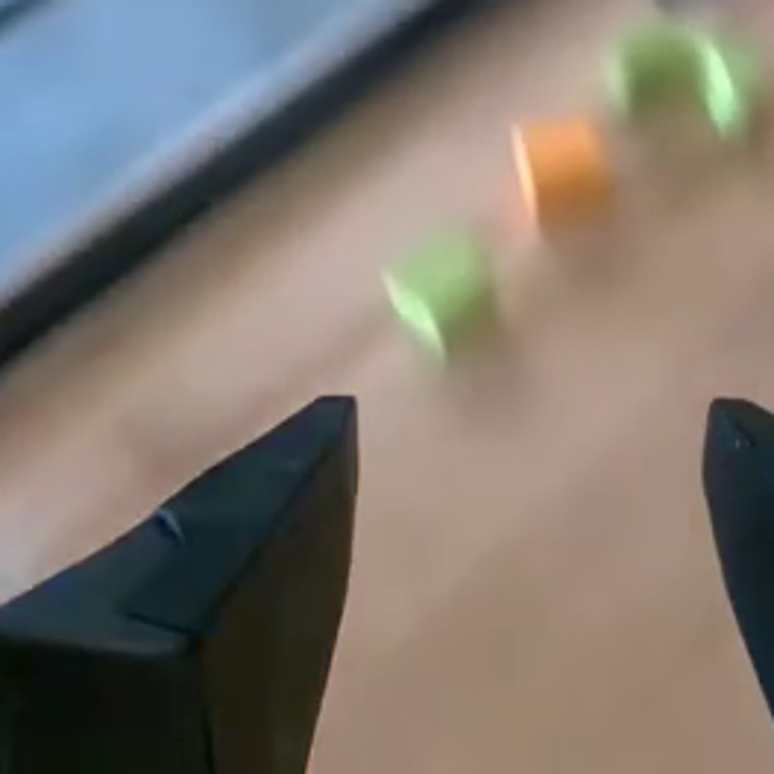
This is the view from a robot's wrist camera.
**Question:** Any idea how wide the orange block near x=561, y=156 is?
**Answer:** I'd say 0.035 m.

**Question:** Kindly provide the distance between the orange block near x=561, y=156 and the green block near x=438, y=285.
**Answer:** My estimate is 0.074 m.

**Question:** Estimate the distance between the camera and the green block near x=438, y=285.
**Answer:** It's about 0.350 m away.

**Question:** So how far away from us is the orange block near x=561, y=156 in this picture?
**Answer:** Its depth is about 0.374 m.

